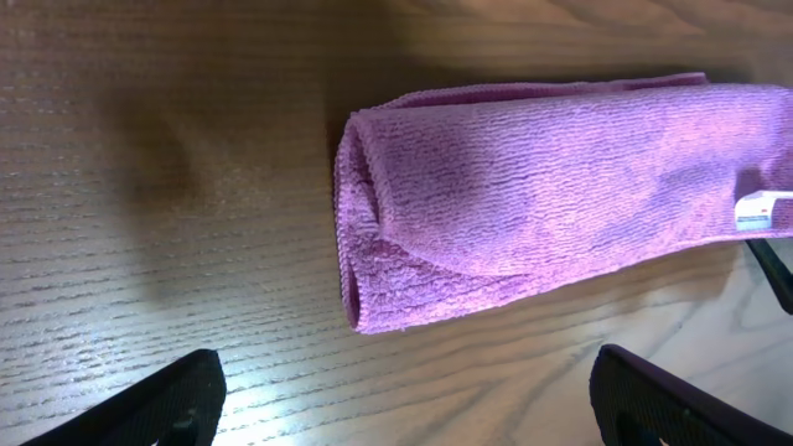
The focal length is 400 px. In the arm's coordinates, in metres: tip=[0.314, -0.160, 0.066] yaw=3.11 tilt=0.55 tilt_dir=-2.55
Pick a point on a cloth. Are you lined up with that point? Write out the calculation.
Cloth: at (518, 186)
Where the gripper would land: (313, 282)
Gap right in the image ≈ 0.067 m
Gap up in the image ≈ 0.040 m
Image right, in the arm's axes = (cos(yaw), sin(yaw)) = (cos(3.11), sin(3.11)) = (-1.000, 0.032)
Image up, in the arm's axes = (-sin(yaw), cos(yaw)) = (-0.032, -1.000)
Move = gap right × image right + gap up × image up = 0.067 × (-1.000, 0.032) + 0.040 × (-0.032, -1.000) = (-0.068, -0.038) m
Target = tip + move = (0.314, -0.160) + (-0.068, -0.038) = (0.246, -0.198) m
Length of the move = √((-0.068)² + (-0.038)²) = 0.078 m
Lined up (within 0.02 m)? 0.078 ≥ 0.02, so no
